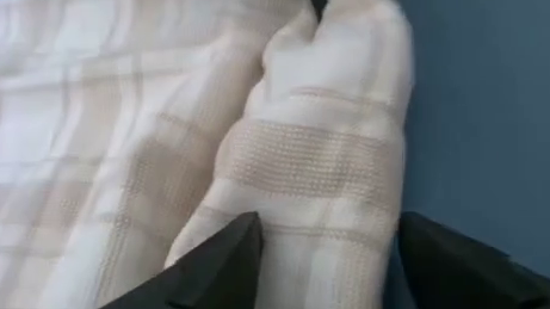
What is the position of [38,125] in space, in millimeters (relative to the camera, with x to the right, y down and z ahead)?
(-117, -14, 197)

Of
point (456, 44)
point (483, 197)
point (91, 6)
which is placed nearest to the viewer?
point (483, 197)

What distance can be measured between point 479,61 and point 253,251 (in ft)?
0.396

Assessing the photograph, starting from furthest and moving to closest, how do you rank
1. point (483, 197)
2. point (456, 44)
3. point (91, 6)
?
point (91, 6)
point (456, 44)
point (483, 197)

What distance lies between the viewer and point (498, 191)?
11.9 cm

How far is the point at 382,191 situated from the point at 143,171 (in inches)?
3.56

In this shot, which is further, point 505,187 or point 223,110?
point 223,110

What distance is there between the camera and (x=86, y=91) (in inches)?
7.91

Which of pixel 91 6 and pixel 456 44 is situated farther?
pixel 91 6

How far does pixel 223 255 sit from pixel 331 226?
1.95 inches

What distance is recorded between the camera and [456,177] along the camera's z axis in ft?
0.409

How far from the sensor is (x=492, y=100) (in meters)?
0.140

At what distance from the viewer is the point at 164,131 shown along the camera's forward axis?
6.37 inches

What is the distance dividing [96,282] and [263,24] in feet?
0.455

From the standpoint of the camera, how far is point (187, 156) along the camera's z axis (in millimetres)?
159

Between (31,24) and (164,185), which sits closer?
(164,185)

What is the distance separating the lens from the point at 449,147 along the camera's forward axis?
0.132m

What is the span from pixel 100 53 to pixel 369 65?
14.9cm

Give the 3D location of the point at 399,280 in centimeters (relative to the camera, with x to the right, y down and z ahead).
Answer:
(3.7, 3.8, 11.1)

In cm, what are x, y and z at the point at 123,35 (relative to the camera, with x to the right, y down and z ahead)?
(-8.1, -6.4, 21.3)

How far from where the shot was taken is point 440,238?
84 millimetres

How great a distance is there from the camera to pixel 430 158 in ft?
0.431

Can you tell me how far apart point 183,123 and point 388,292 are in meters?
0.104
